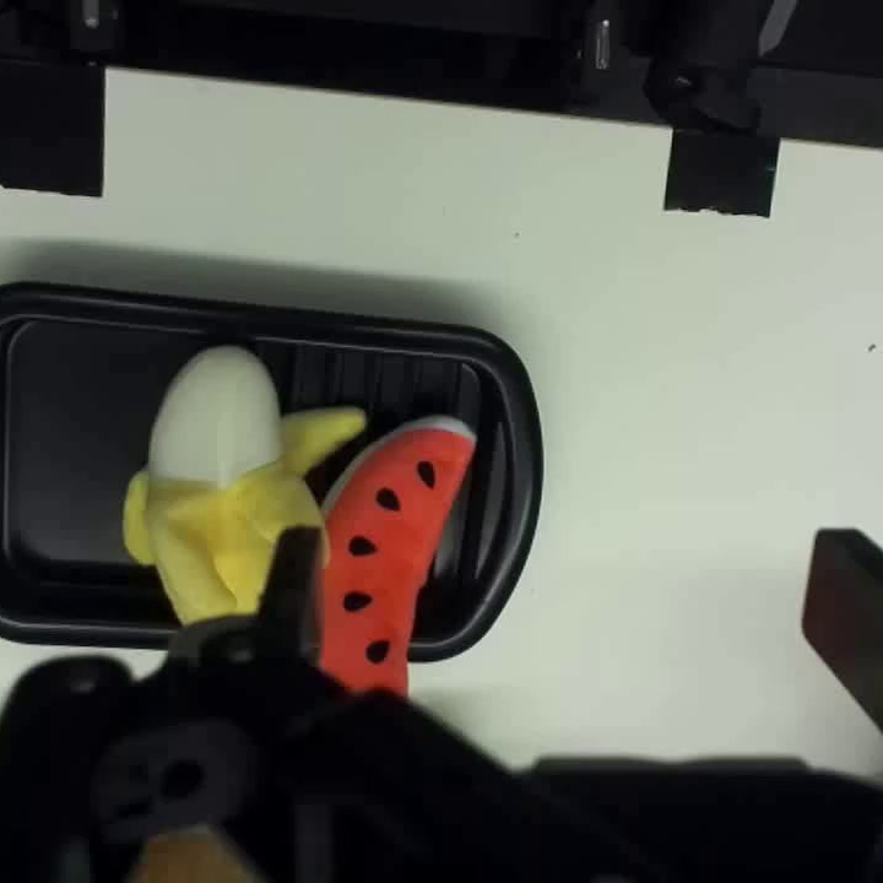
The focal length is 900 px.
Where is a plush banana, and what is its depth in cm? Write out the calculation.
Position in the image: (217, 494)
Endpoints: (177, 615), (274, 388)
Apparent size = sqrt((274 - 177)^2 + (615 - 388)^2) = 247 px
Physical size ≈ 9.7 cm
Depth = focal length * physical size / apparent size = 900 * 9.7 / 247 = 35.3 cm
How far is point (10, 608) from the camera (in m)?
0.384
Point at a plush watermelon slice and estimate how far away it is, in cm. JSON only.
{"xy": [391, 498], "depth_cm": 36.6}
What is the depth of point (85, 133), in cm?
36.0
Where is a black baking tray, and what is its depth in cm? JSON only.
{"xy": [59, 359], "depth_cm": 37.9}
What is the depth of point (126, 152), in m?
0.364
